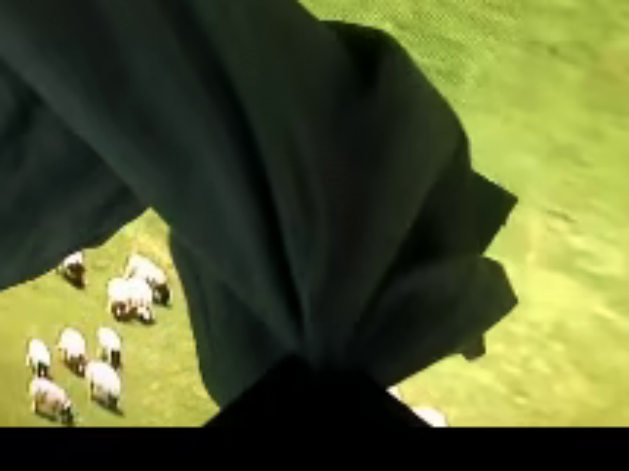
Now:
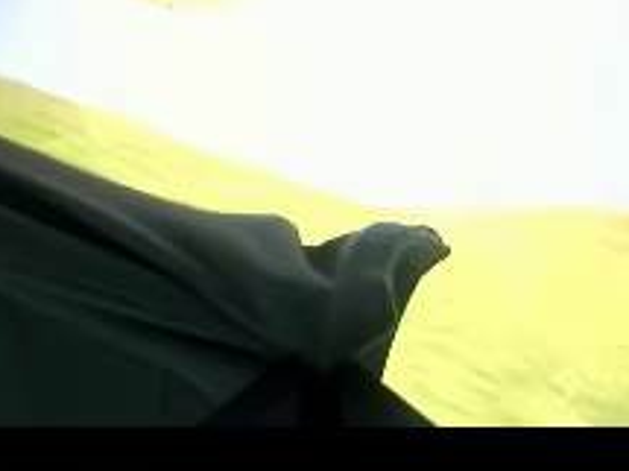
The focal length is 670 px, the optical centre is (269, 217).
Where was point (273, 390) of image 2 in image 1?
on the gripper
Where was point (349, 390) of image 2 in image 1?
on the gripper
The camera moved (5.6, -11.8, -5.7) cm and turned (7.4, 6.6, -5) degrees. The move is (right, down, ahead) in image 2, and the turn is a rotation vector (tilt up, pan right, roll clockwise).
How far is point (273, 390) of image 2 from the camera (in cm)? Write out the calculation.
Match in image 1: it moves with the camera, so can't triangulate
Estimated depth ≈ 13.1 cm
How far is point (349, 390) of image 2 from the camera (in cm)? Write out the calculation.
Match in image 1: it moves with the camera, so can't triangulate
Estimated depth ≈ 13.3 cm
